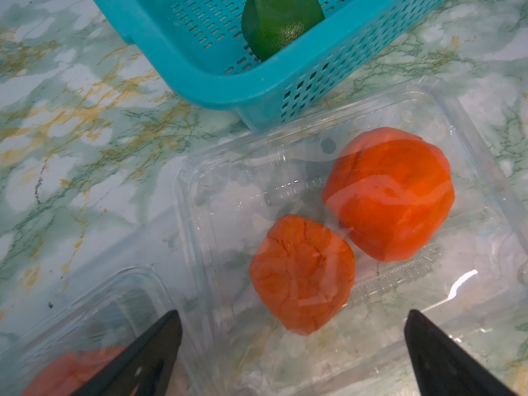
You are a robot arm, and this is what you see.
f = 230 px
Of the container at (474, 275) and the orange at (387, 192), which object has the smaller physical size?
the orange
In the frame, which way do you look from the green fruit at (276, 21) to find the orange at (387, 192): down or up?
down
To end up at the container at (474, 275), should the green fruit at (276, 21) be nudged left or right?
right
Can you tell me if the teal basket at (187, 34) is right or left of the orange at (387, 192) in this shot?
left
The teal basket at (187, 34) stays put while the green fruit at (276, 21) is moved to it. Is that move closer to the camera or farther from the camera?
farther
